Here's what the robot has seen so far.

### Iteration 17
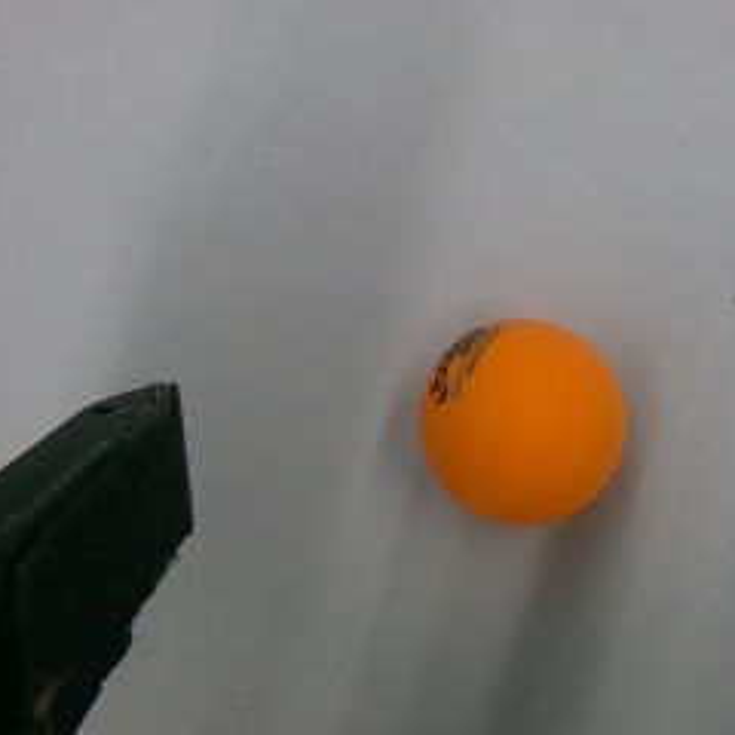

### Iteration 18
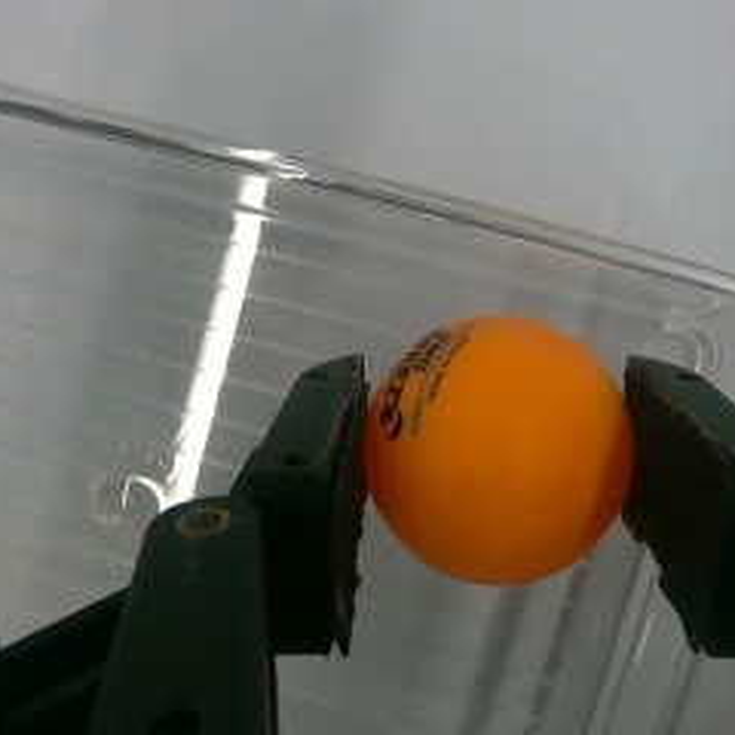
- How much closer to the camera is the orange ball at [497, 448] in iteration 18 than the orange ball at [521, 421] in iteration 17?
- 42 mm
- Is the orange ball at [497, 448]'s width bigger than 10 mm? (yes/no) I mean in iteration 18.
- yes
